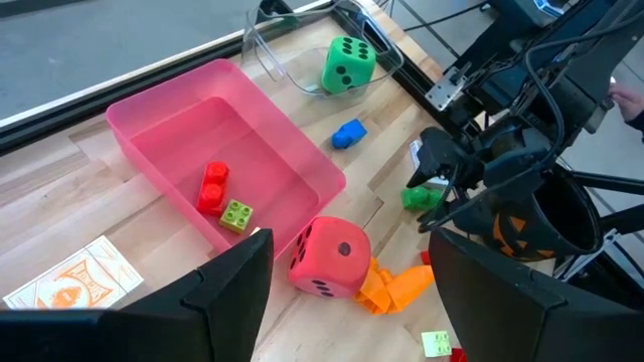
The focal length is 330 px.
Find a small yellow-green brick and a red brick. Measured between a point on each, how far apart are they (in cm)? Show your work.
Small yellow-green brick: pixel (238, 213), depth ≈ 41.5 cm
Red brick: pixel (212, 188), depth ≈ 40.1 cm
Offset across the image ≈ 4.3 cm
Depth offset = 41.5 − 40.1 = 1.4 cm
Total distance = √(offset across the image² + depth offset²) = √(4.3² + 1.4²) = 4.5 cm
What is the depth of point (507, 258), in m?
0.081
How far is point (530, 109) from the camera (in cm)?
39.6
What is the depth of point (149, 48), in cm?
148.4
